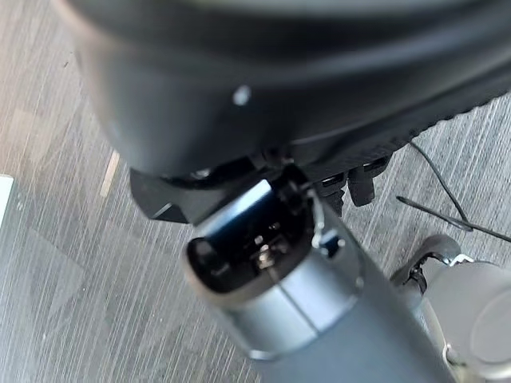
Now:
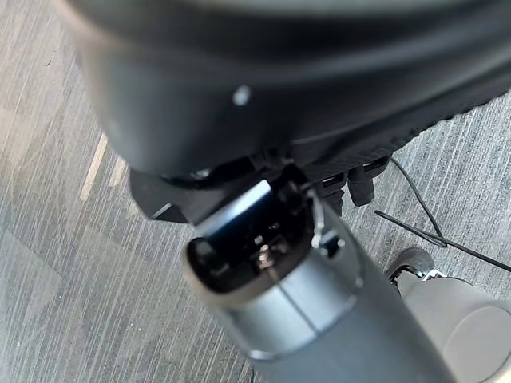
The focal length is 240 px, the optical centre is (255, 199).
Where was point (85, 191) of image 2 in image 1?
[105, 188]
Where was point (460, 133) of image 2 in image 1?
[486, 116]
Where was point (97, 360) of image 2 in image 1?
[120, 351]
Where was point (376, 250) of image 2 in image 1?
[399, 238]
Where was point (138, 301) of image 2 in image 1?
[159, 293]
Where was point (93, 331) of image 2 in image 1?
[116, 322]
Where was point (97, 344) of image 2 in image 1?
[121, 335]
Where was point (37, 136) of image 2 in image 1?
[57, 135]
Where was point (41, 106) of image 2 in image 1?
[60, 105]
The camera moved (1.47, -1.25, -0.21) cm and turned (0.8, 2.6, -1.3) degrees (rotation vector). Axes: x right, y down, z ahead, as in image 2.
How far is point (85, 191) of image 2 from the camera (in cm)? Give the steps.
In image 1: (105, 188)
Lens distortion: small
With the camera's turn undone = (105, 188) rotated by (-0.8, -2.6, 1.3) degrees = (90, 187)
Parallax in x = 90 - 85 = 5 px, too small to triangulate
Depth: about 67.2 cm
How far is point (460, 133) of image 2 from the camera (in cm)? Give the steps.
In image 1: (486, 116)
Lens distortion: small
With the camera's turn undone = (486, 116) rotated by (-0.8, -2.6, 1.3) degrees = (467, 128)
Parallax in x = 467 - 460 = 7 px, too small to triangulate
Depth: about 49.0 cm
